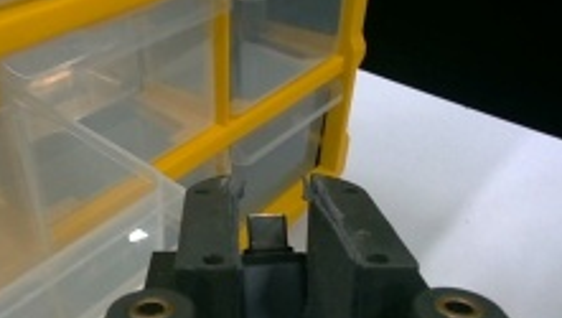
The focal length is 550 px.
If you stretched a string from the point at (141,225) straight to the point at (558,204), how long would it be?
In the real scene, the point at (141,225) and the point at (558,204) are separated by 42.7 centimetres, point to point.

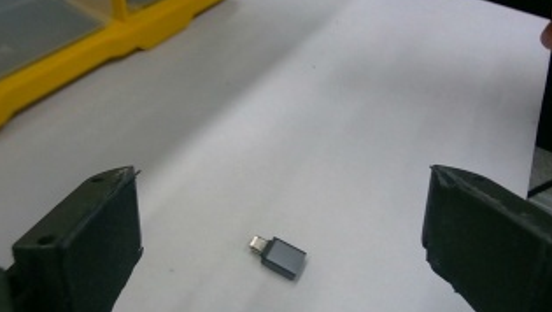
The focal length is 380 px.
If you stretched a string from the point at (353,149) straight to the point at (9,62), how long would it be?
In the real scene, the point at (353,149) and the point at (9,62) are separated by 21.6 centimetres, point to point.

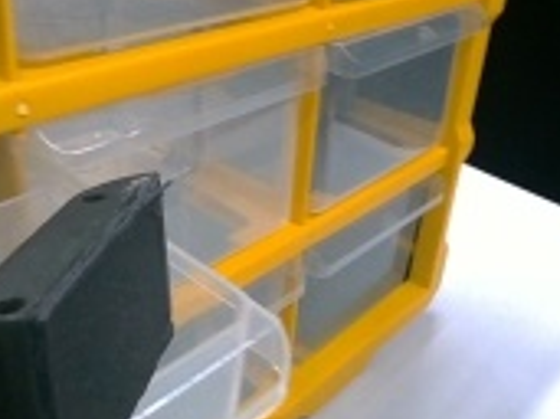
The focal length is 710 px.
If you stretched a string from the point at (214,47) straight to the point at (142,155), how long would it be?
In the real scene, the point at (214,47) and the point at (142,155) are separated by 4.1 centimetres, point to point.

